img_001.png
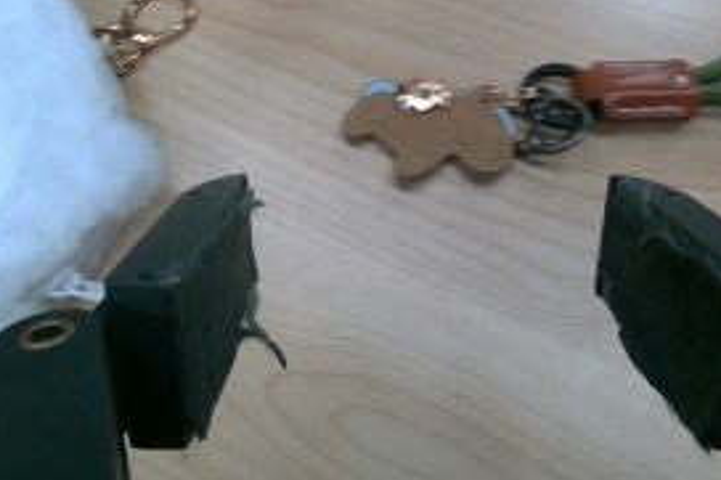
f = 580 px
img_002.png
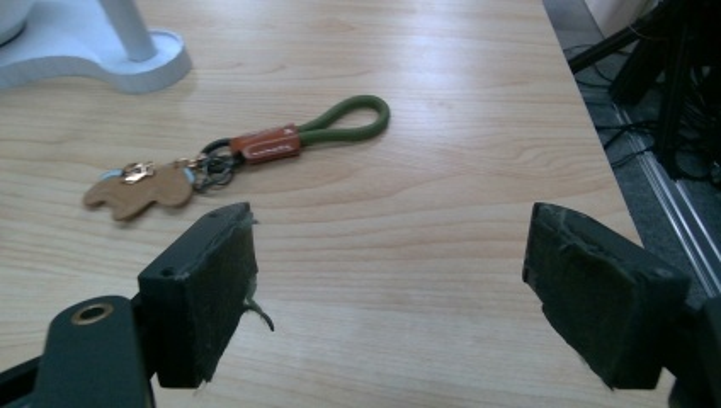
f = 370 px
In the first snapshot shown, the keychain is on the right.
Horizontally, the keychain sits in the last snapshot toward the left.
